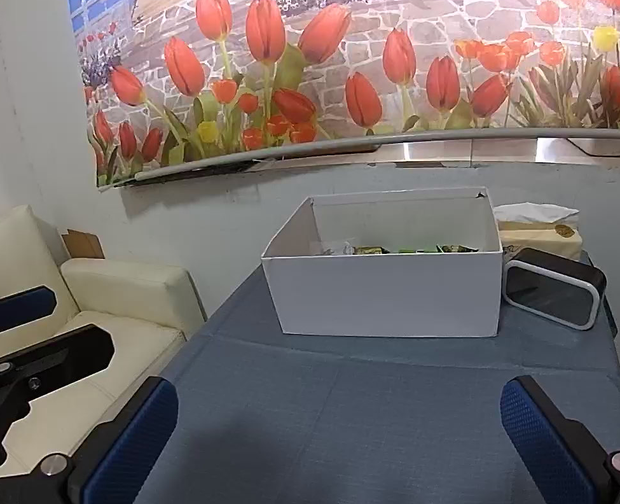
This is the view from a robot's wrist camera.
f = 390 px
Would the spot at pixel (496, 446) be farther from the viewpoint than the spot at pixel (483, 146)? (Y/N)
N
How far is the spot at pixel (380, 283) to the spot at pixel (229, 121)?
Best guess: 49.9 centimetres.
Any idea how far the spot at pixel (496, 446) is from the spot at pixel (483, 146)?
About 59.1 centimetres apart.
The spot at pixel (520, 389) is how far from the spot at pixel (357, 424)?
~31.5 centimetres
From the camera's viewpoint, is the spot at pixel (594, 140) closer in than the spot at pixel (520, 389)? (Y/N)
N
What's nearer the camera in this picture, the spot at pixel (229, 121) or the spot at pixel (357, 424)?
The spot at pixel (357, 424) is in front.
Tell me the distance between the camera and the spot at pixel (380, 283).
About 44.2 centimetres.
